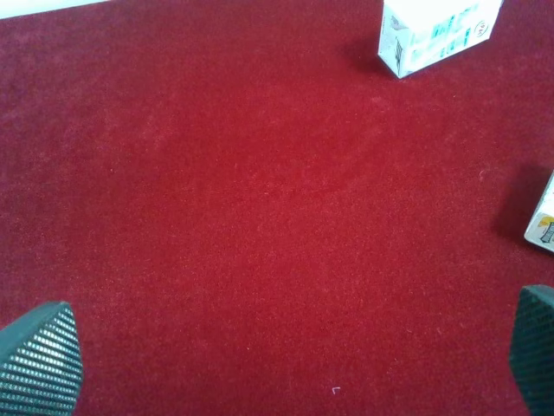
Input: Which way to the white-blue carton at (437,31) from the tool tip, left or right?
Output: Confirmed: right.
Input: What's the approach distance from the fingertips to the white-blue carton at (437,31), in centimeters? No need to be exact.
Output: About 41 cm, forward only.
